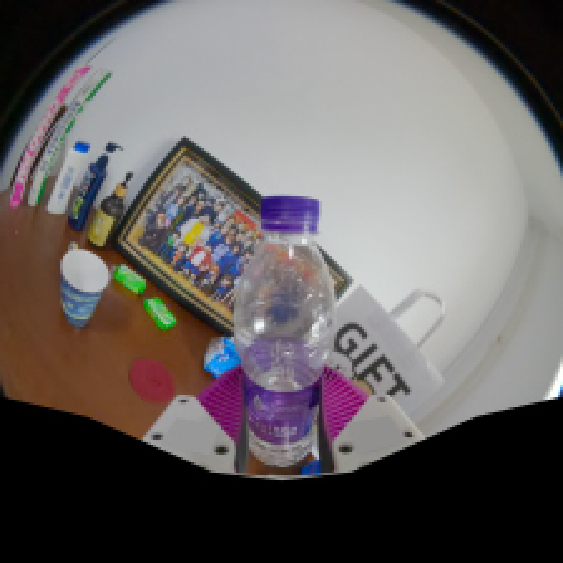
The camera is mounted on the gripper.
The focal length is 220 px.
Operator: Do you see a white wall anywhere?
Robot: yes
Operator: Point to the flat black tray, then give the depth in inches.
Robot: I'd need a view that shows the flat black tray, and this one doesn't.
